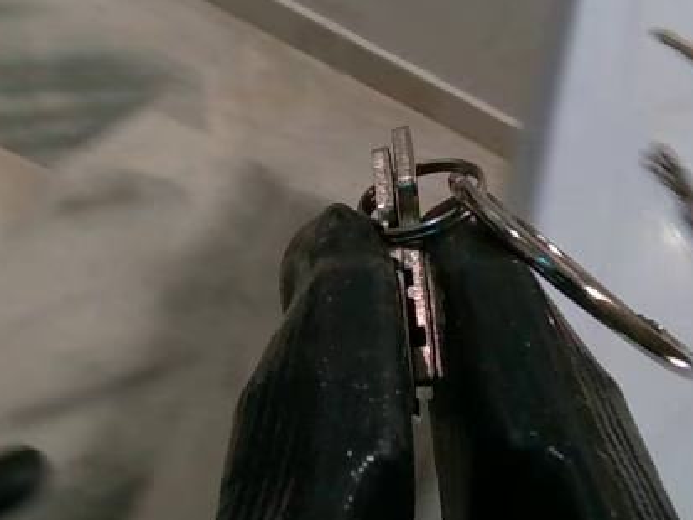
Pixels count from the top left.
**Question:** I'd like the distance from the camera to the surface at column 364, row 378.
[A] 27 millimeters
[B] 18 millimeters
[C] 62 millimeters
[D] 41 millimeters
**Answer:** C

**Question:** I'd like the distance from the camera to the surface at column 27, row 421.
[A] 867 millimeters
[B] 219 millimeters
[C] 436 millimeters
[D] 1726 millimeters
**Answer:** A

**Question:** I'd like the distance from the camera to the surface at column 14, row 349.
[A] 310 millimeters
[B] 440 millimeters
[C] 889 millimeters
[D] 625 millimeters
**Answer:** C

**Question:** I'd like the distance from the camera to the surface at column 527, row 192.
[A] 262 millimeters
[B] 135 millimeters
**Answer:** A

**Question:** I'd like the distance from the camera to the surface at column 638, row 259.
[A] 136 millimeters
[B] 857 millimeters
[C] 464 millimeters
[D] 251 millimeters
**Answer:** D

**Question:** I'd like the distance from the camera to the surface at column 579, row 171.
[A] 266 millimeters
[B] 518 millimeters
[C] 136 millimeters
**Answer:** A

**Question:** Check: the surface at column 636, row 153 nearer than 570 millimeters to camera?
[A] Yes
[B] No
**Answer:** A

